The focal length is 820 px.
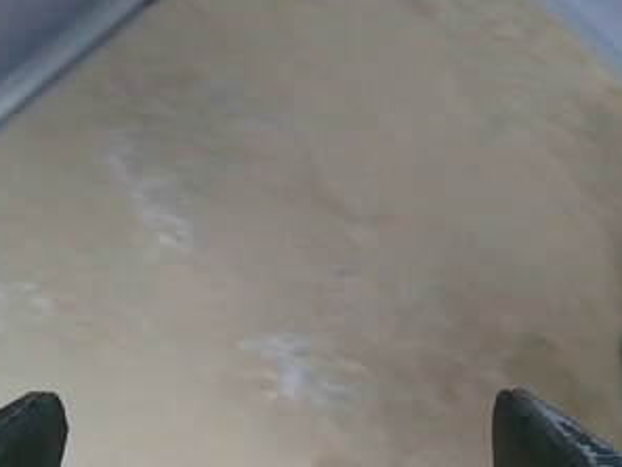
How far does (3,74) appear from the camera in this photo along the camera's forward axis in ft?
1.699

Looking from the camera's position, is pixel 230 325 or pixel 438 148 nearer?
pixel 230 325

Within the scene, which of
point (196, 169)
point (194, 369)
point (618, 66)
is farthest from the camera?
point (618, 66)

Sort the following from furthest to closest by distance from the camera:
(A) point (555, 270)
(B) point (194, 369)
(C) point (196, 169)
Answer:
(A) point (555, 270), (C) point (196, 169), (B) point (194, 369)

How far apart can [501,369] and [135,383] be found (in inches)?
9.01

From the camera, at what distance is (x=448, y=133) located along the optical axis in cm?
56.5

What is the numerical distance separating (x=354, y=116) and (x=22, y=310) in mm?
244

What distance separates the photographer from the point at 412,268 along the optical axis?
20.65 inches

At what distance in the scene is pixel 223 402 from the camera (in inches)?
18.32

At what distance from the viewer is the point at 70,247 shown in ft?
1.544

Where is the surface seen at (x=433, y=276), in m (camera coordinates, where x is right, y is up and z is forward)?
(0.079, -0.028, 0.527)

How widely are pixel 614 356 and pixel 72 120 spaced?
1.253 ft

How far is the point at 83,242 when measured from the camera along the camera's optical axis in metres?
0.473

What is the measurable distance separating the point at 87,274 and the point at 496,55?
13.03 inches

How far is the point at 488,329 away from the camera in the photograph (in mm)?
526

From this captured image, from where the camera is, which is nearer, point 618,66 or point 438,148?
point 438,148

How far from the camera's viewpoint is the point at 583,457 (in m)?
0.105

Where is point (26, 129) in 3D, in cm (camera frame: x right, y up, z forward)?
(-16.8, 6.1, 48.6)

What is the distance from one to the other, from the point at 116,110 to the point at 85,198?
0.199 ft

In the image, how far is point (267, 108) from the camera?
533 millimetres

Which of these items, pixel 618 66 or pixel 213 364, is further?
pixel 618 66

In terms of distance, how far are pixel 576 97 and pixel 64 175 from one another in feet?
1.211

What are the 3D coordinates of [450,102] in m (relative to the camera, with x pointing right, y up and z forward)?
(0.097, 0.091, 0.574)
